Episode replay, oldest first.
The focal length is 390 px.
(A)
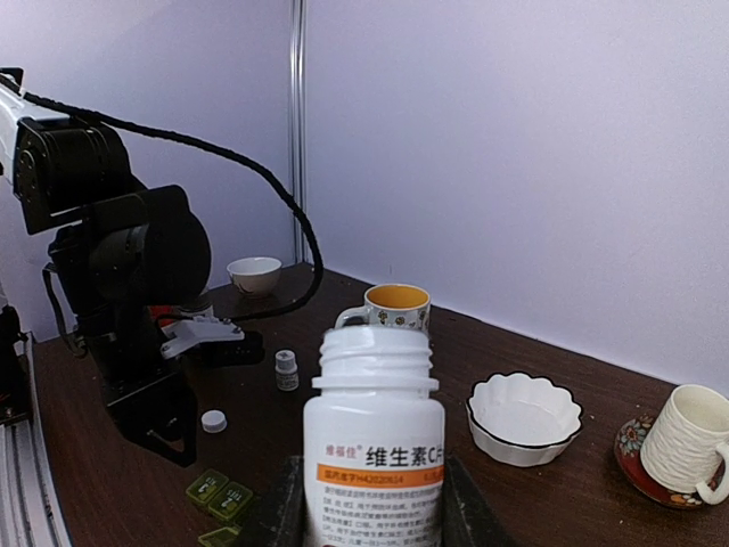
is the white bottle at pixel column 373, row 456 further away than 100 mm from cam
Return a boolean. false
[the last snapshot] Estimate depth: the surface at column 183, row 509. about 295 mm
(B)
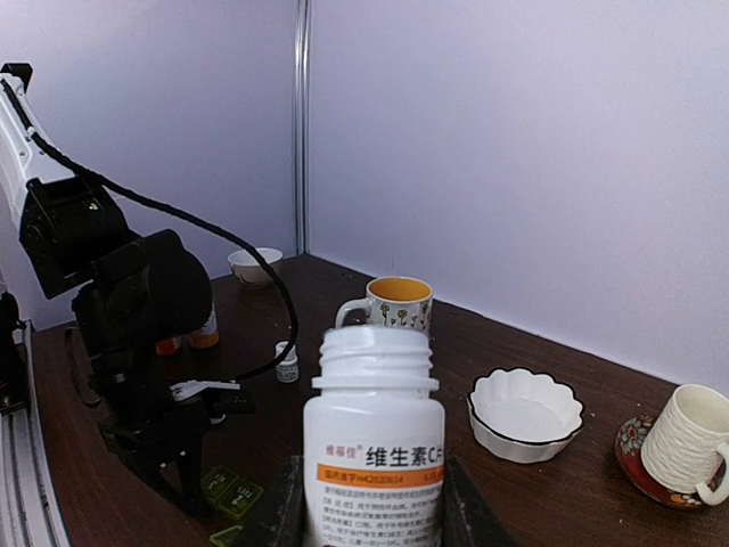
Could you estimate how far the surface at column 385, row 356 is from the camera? about 84 mm
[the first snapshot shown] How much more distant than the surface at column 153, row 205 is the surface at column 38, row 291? about 393 mm
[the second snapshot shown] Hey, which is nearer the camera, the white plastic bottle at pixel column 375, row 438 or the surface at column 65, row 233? the white plastic bottle at pixel column 375, row 438
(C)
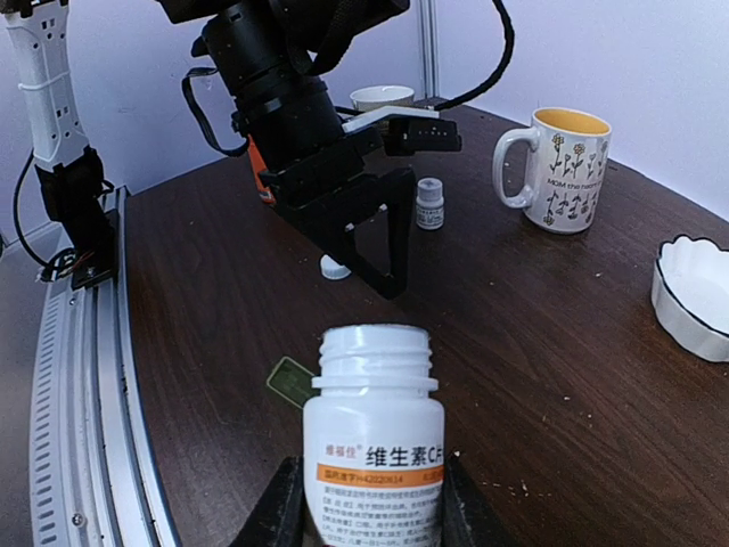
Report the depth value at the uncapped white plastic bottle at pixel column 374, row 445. about 73 mm
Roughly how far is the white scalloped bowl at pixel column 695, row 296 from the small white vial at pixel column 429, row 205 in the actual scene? about 292 mm
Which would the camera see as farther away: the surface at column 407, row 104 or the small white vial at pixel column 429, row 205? the surface at column 407, row 104
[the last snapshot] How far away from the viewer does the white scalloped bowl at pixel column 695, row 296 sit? about 281 mm
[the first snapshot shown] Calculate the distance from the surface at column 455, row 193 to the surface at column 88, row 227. about 634 mm
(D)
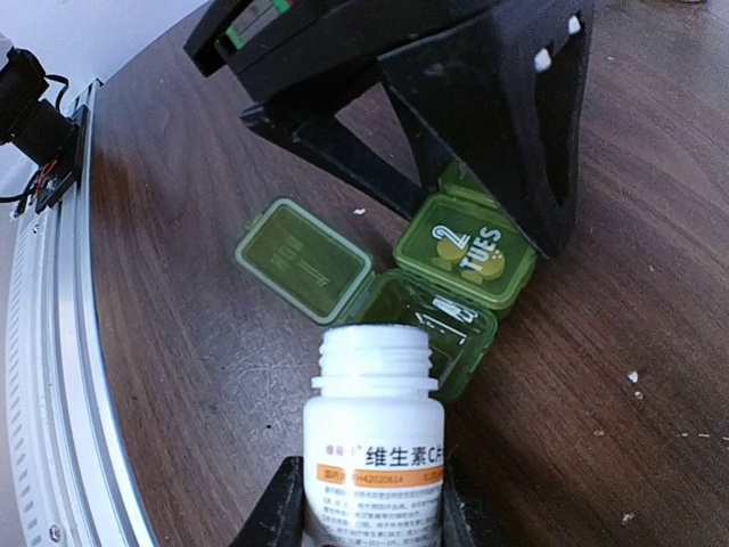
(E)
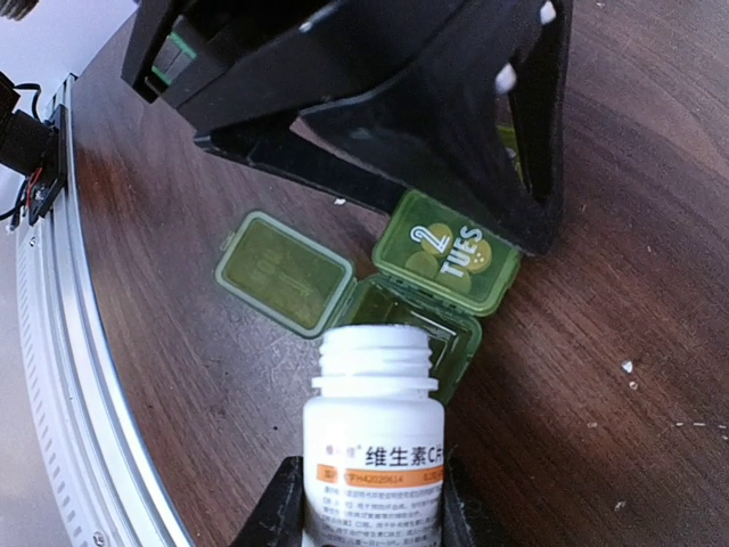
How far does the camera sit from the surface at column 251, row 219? about 115 mm
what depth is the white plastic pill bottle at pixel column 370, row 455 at about 74 mm
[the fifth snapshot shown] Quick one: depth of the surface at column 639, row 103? about 116 mm
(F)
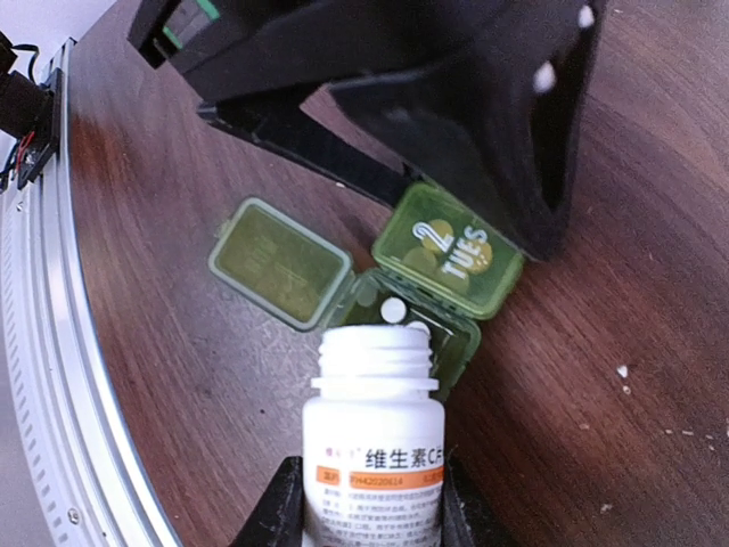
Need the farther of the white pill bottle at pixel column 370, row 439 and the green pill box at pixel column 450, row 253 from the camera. the green pill box
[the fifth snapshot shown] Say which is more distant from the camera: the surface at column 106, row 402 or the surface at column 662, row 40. the surface at column 106, row 402
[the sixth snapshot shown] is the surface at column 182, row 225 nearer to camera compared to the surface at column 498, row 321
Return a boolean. false
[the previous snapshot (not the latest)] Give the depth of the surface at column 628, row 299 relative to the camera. about 103 mm
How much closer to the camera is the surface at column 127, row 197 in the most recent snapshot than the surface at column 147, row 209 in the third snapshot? 340 mm
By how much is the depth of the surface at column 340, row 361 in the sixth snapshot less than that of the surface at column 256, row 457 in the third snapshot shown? 150 mm
